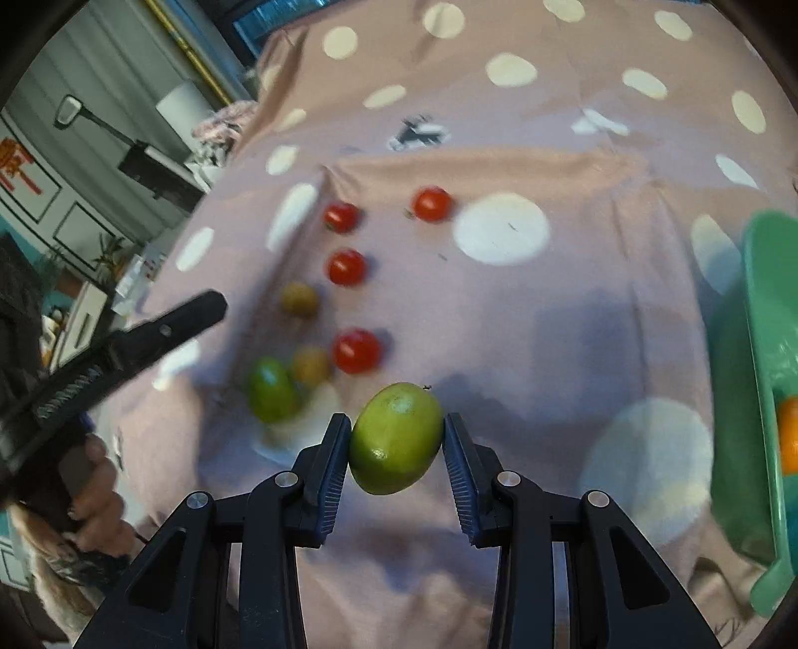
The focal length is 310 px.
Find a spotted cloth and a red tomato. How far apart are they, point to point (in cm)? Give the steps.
Spotted cloth: at (608, 147), depth ≈ 15.7 cm
Red tomato: at (355, 348), depth ≈ 16.6 cm
Difference in the image plane ≈ 23.7 cm
Depth difference = 16.6 - 15.7 = 0.9 cm
Total distance = √(difference in the image plane² + depth difference²) = √(23.7² + 0.9²) = 23.7 cm
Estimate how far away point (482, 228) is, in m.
0.204
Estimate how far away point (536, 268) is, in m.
0.175
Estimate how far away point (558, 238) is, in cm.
17.9
